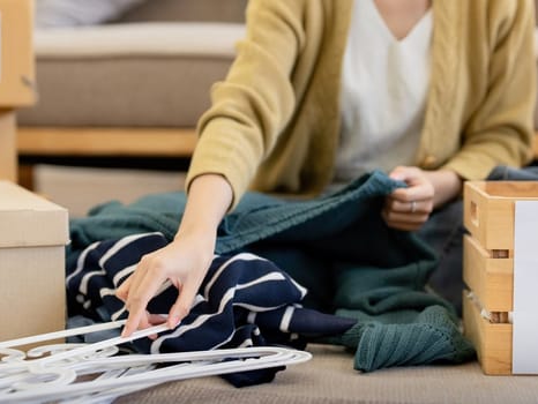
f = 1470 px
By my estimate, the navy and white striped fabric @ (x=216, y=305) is 5.5ft from the camera.
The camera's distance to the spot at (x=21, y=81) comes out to 7.3ft.
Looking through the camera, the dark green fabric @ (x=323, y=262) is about 6.7ft away.
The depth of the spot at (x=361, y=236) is 6.6ft.
